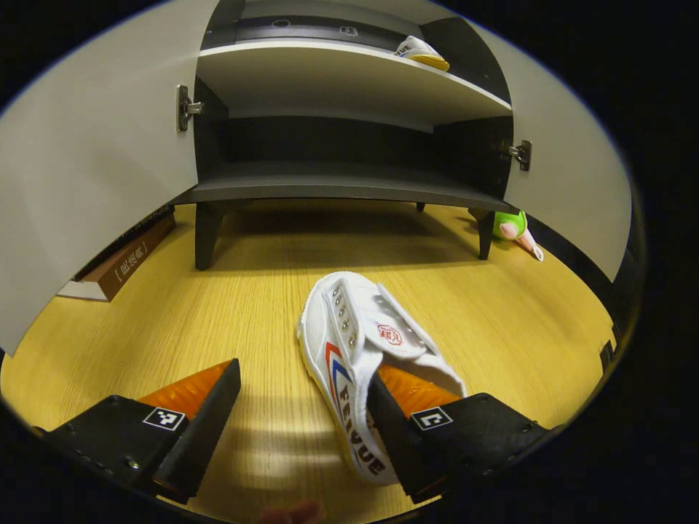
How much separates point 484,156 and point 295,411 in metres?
0.482

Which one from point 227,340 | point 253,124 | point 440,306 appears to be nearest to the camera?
point 227,340

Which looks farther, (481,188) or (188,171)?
(481,188)

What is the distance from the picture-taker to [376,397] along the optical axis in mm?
108

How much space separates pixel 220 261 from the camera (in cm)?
29.8

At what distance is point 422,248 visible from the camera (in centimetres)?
38.3

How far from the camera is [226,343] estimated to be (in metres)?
0.187

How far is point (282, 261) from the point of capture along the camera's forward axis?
0.315 m

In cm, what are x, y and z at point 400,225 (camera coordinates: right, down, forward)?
(10.4, -8.3, 45.9)

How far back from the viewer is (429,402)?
9.2 centimetres

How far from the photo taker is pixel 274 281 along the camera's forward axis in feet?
0.910

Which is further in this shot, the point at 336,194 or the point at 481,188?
the point at 481,188

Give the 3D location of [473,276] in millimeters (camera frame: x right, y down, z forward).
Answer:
(193, 25, 323)

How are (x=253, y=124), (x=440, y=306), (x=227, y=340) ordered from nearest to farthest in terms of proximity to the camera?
(x=227, y=340) < (x=440, y=306) < (x=253, y=124)

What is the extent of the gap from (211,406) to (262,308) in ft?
0.533

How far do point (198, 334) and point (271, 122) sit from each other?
0.445 metres

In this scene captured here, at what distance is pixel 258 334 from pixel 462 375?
8.03 inches

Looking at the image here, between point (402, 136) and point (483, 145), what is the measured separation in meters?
0.200

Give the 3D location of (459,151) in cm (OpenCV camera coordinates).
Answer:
(23.6, -24.7, 38.5)

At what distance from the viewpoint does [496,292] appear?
0.293 metres

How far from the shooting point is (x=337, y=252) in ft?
1.137

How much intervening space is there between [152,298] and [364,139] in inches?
20.33

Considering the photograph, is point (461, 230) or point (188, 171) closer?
point (188, 171)
